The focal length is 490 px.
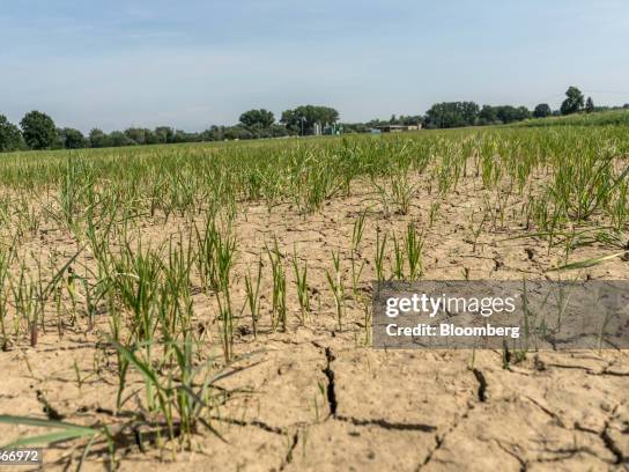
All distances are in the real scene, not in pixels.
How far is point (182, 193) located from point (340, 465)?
8.30 ft

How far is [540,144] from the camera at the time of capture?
16.9 ft

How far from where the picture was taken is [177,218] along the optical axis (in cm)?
312

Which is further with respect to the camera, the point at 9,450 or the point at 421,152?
the point at 421,152

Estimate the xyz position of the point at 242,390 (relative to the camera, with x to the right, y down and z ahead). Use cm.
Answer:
(-18, 39, 122)

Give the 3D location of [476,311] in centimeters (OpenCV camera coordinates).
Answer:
(56, 26, 168)

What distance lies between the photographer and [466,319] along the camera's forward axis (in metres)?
1.62

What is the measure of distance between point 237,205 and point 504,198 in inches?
70.7

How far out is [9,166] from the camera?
704 cm

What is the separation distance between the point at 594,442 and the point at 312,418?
1.96ft

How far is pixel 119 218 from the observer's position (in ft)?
10.0

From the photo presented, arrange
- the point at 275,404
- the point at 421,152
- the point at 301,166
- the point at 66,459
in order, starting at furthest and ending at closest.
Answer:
the point at 421,152, the point at 301,166, the point at 275,404, the point at 66,459

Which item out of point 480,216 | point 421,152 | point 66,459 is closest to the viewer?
point 66,459

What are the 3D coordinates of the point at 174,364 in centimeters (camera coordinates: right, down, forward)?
(-40, 36, 137)

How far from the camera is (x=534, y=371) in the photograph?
1.29m

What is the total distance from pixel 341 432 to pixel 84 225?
2376mm

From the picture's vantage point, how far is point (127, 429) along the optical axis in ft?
3.56

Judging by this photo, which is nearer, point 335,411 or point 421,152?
point 335,411

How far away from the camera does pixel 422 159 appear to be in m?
4.78

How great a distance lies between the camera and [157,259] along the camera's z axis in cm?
158

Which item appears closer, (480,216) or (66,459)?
(66,459)

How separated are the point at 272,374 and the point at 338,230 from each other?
56.2 inches

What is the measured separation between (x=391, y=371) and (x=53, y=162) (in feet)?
22.4
